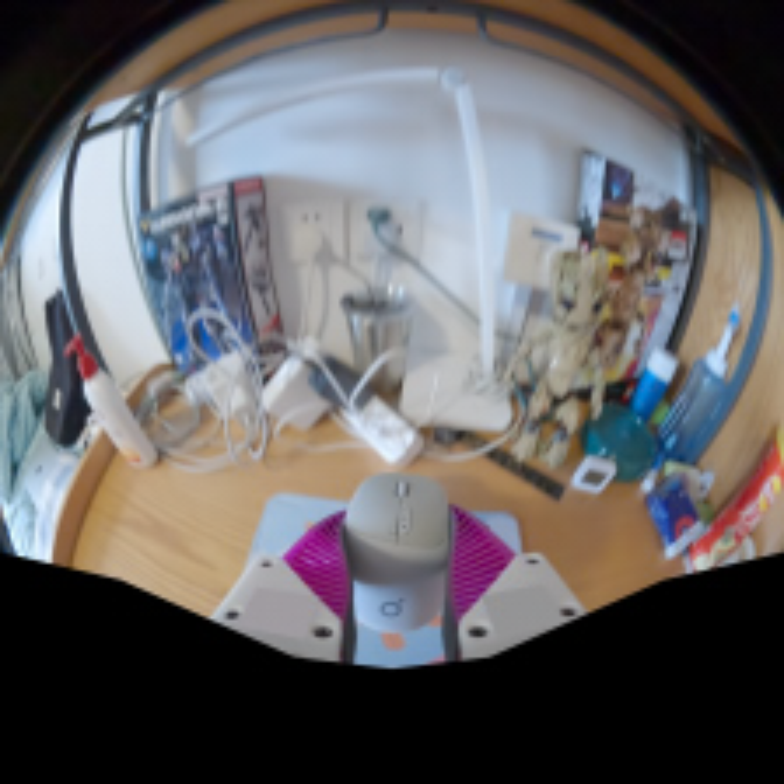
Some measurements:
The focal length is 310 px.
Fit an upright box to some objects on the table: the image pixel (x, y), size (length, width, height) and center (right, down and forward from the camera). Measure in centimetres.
- small white digital thermometer: [593, 474]; [5.1, 1.2, 4.4]; [22.9, 9.7, 28.2] cm

